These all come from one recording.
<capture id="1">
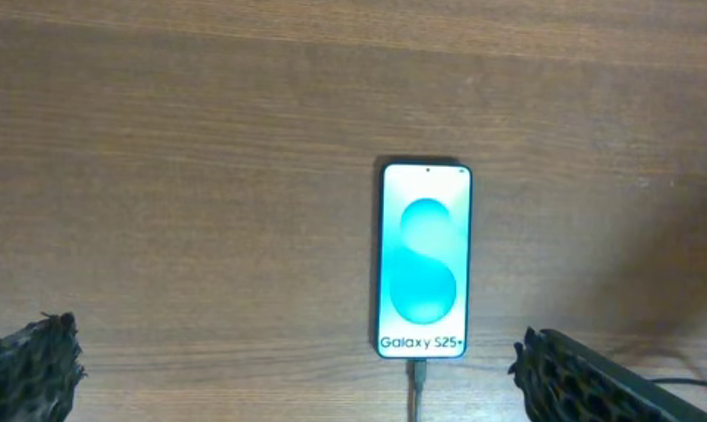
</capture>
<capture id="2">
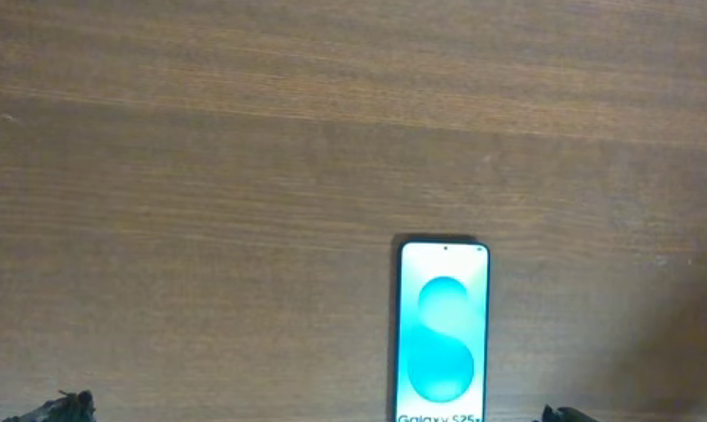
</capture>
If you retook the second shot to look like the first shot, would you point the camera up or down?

down

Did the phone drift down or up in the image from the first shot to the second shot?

down

